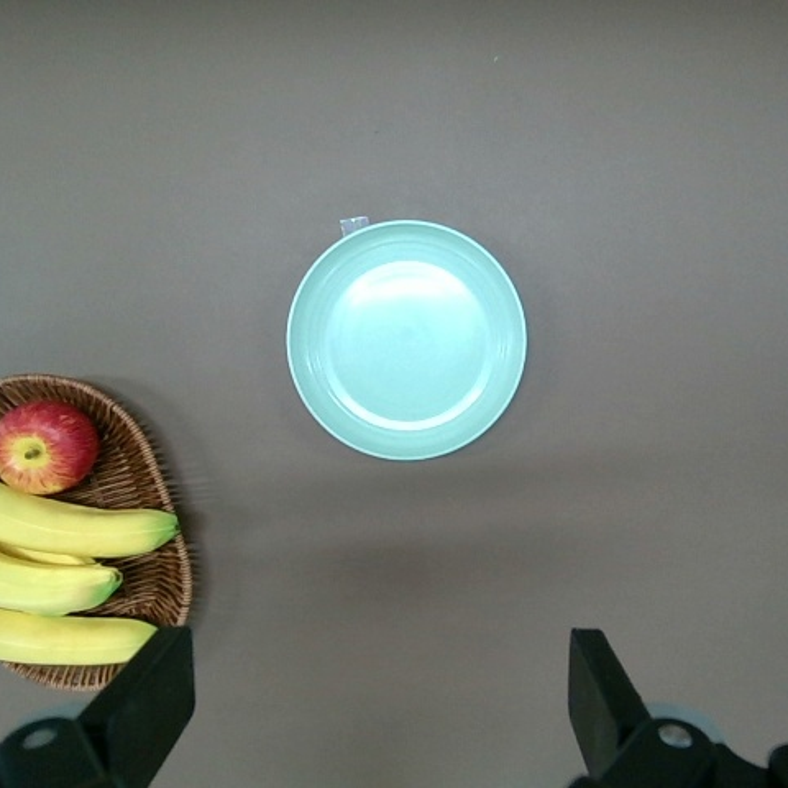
**Question:** Where is the red apple left-right relative to the gripper fingers, and how far? No need to be exact. Don't use digits.
**Answer:** twenty-nine centimetres to the left

**Question:** Looking at this frame, how far are the fingertips from the plate at 406,320? No need to be exact. Don't use digits.
**Answer:** forty centimetres

**Question:** Would moving the gripper 70 centimetres in its pointing direction leave it still before the red apple?
**Answer:** no

